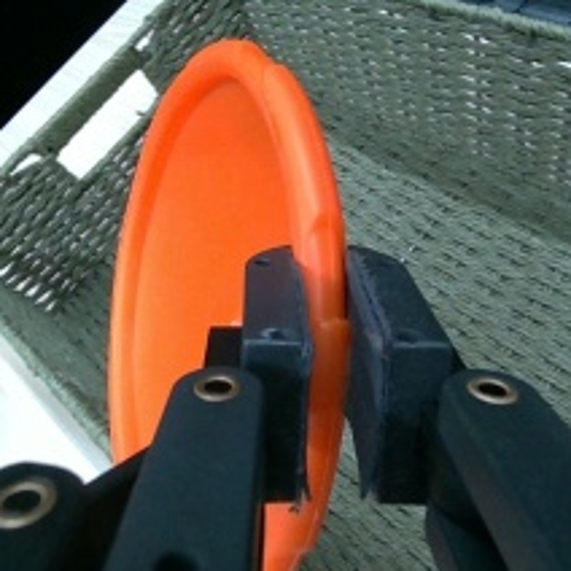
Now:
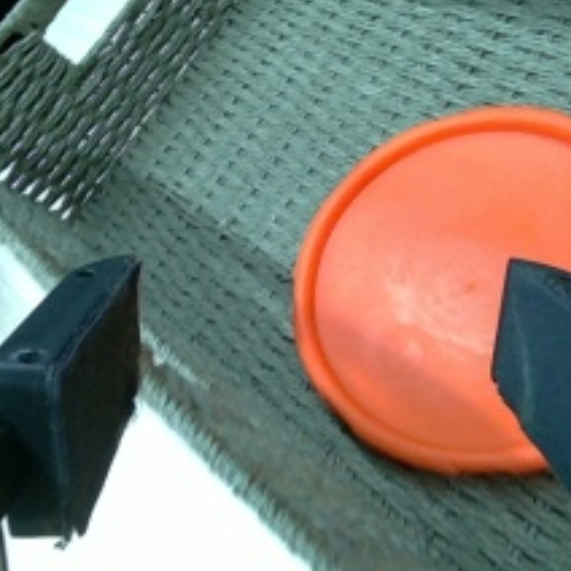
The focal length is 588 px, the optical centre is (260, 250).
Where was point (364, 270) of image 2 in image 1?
hidden
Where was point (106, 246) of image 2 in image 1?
[87, 341]
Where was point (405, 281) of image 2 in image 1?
hidden
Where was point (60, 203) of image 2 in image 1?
[46, 297]
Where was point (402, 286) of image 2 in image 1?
hidden
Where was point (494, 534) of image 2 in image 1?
out of view
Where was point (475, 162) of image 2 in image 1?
hidden
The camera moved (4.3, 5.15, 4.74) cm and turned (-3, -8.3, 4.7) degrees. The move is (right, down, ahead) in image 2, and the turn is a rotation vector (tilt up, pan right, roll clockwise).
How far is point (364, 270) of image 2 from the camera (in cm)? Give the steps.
Same point in image 1: hidden, so can't triangulate
Depth ≈ 25.0 cm
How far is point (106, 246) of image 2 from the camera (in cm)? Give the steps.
Same point in image 1: (87, 341)
Lens distortion: small
Corrected for the turn = (87, 341) rotated by (3, 8.3, -4.7) degrees = (184, 317)
Parallax in x = 184 - 106 = 78 px
Pixels from centre = 184 - 260 = -76 px
Depth = (focal length * move right - pixels from centre * move ahead) / parallax = (588 * 4.3 - (-76) * 4.74) / 78 = (2528.4 - (-360.24)) / 78 = 2888.64 / 78 = 37.0 cm
